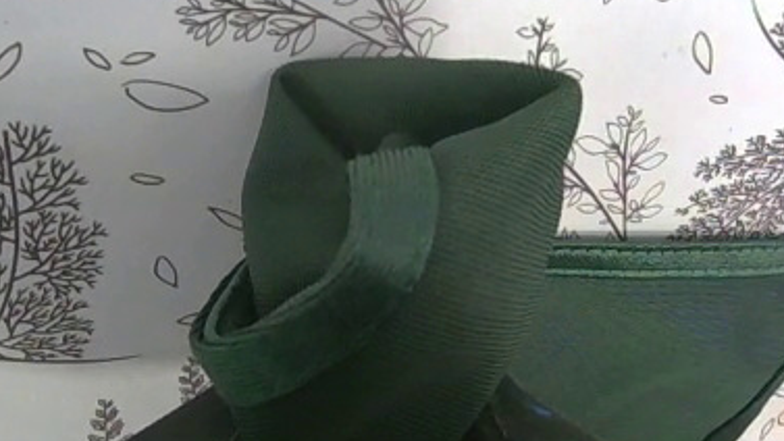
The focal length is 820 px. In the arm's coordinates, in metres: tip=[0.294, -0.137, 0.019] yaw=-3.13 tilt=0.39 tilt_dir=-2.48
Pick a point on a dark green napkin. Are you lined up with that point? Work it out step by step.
Dark green napkin: pixel (406, 277)
Spot straight below the gripper: (363, 324)
Error right in the picture ~ -0.007 m (measured in the arm's xy plane; from this camera angle, the point appears right of the landing spot)
Error up in the picture ~ 0.047 m
Picture right, in the arm's axes = (cos(yaw), sin(yaw)) = (cos(-3.13), sin(-3.13)) = (-1.000, -0.012)
Picture up, in the arm's axes = (-sin(yaw), cos(yaw)) = (0.012, -1.000)
Move = error right * picture right + error up * picture up = -0.007 * (-1.000, -0.012) + 0.047 * (0.012, -1.000) = (0.008, -0.047) m
Goal = tip + move = (0.294, -0.137) + (0.008, -0.047) = (0.302, -0.184) m
Distance to move = sqrt(0.008**2 + (-0.047)**2) = 0.048 m
Lined up (within 0.02 m)? 0.048 >= 0.02, so no
